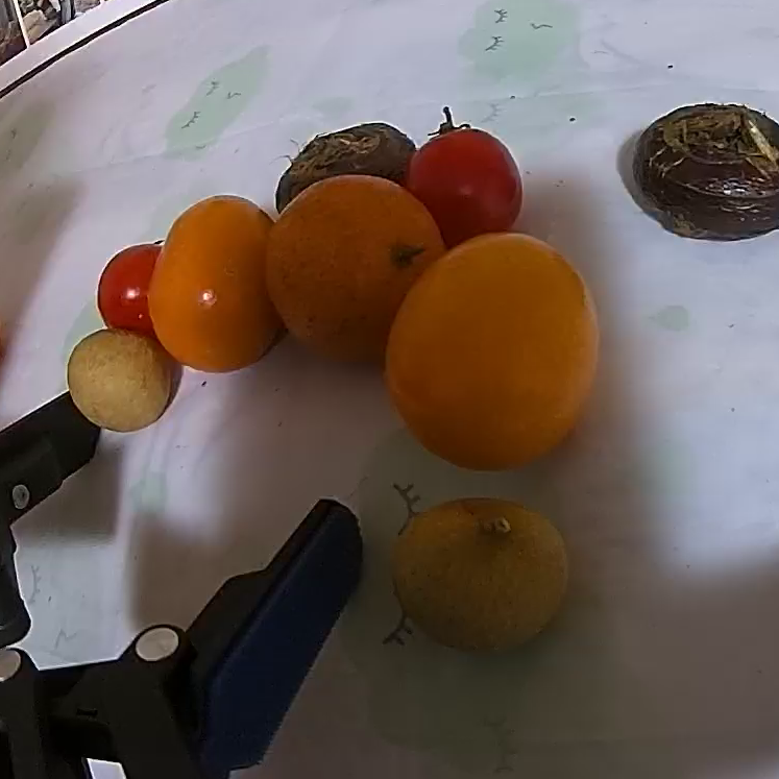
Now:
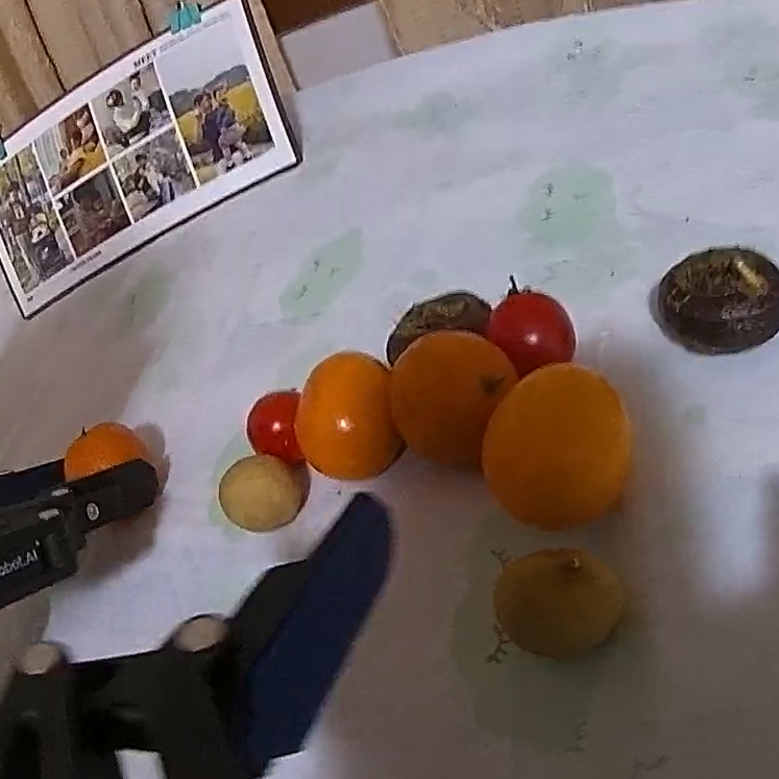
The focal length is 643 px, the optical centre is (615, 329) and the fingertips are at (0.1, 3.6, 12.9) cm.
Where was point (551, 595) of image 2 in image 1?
[472, 571]
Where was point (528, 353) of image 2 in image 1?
[458, 212]
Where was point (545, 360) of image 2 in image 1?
[482, 226]
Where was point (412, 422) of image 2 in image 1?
[294, 300]
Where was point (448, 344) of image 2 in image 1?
[354, 194]
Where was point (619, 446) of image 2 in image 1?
[580, 362]
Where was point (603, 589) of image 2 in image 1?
[542, 562]
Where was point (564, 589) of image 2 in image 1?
[490, 562]
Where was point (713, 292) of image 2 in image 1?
[714, 159]
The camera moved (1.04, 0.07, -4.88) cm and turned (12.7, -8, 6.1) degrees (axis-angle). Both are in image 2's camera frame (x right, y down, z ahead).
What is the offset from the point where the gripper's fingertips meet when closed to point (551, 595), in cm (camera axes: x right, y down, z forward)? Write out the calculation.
In image 1: (472, 571)
Lens distortion: noticeable, but triangulation still works here
Without the rotation = (472, 571) rotated by (-12.7, 8, -6.1) degrees = (590, 756)
Disparity in y = 756 − 595 = 161 px
Pixels from centre = 756 − 329 = 427 px
Depth = (focal length × move down − pixels from centre × move ahead) ÷ disparity = (643 × 0.07 − 427 × (-4.88)) ÷ 161 = (45.01 − (-2083.76)) ÷ 161 = 2128.77 ÷ 161 = 13.2 cm
Right of the camera ≈ -1.4 cm
Down from the camera ≈ 5.9 cm
Offset = (right, down, depth) − fingertips = (-1.4, 5.9, 13.2) − (0.1, 3.6, 12.9) = (-1.5, 2.3, 0.3) cm
Between the fingers? no
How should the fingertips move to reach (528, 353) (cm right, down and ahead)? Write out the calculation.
In image 1: (458, 212)
Lens distortion: too large to triangulate
Depth by eye ≈ 19.4 cm
Right of the camera = (x − centre x) × depth ÷ focal length = (528 − 615) × 19.4 ÷ 643 = -2.6 cm
Down from the camera = (y − centre y) × depth ÷ focal length = (353 − 329) × 19.4 ÷ 643 = 0.7 cm
Offset = (right, down, depth) − fingertips = (-2.6, 0.7, 19.4) − (0.1, 3.6, 12.9) = (-2.7, -2.9, 6.5) cm
Between the fingers? no
